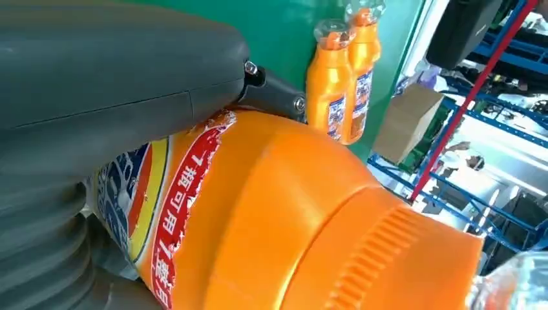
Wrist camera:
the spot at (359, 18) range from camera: 45 cm.
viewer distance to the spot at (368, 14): 45 cm.
